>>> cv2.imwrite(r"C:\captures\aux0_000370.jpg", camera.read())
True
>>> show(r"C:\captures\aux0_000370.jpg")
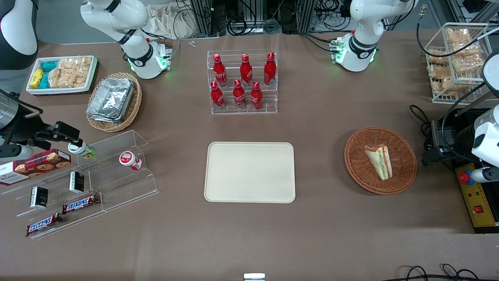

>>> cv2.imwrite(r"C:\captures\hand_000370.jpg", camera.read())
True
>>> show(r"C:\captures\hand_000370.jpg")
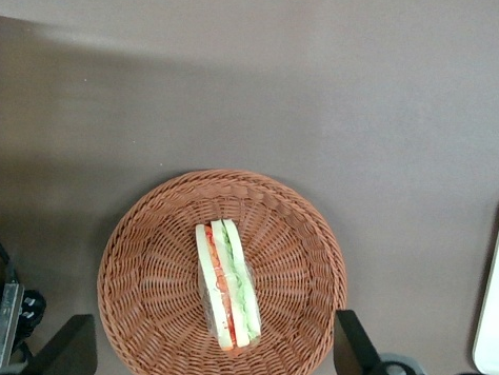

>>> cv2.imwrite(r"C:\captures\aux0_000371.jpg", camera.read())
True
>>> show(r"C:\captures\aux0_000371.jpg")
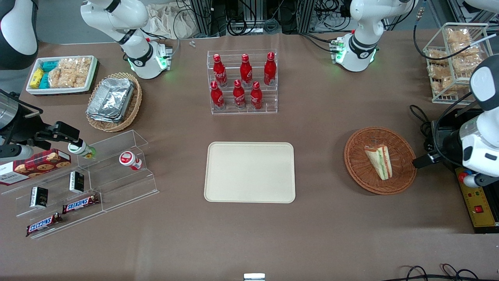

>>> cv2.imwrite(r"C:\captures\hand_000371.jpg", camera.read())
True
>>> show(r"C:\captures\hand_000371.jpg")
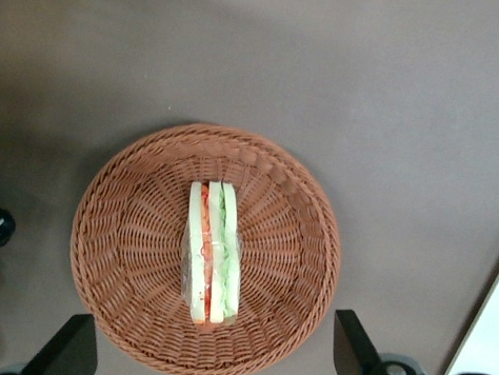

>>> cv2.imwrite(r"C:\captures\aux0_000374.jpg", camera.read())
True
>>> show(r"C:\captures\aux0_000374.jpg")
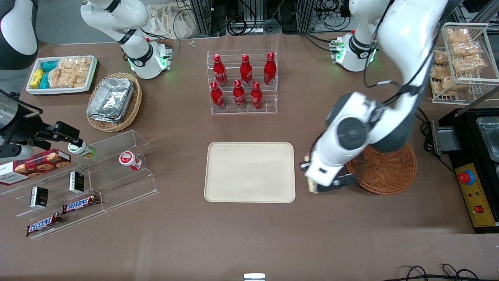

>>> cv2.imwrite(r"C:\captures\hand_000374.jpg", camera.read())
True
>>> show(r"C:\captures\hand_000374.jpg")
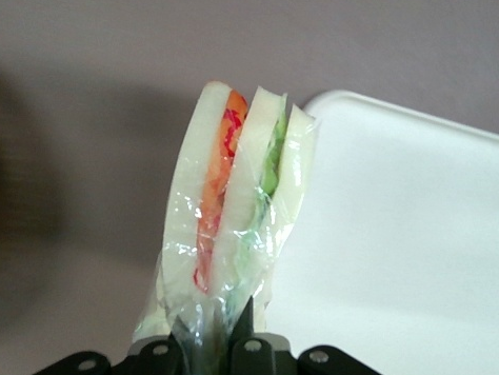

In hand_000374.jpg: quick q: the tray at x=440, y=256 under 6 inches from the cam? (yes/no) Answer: no
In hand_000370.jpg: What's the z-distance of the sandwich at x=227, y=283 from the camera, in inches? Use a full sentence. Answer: The sandwich at x=227, y=283 lies at roughly 17.6 inches from the camera.
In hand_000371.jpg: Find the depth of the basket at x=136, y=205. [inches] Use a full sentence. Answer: Along the camera's viewing axis, the basket at x=136, y=205 is 19.1 inches out.
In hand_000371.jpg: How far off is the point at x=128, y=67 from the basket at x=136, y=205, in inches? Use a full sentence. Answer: Measured in 3D, the distance from the basket at x=136, y=205 to the point at x=128, y=67 is 6.2 inches.
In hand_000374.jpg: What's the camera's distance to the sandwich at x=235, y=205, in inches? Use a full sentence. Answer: Along the camera's viewing axis, the sandwich at x=235, y=205 is 5.9 inches out.
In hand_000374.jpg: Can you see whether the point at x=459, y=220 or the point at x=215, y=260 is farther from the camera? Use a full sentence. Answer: Of the pair the point at x=459, y=220 and the point at x=215, y=260, the one farther out is the point at x=459, y=220.
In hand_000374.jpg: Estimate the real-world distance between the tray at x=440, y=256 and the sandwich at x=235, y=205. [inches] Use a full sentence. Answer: The 3D distance between the tray at x=440, y=256 and the sandwich at x=235, y=205 comes to 10.8 inches.
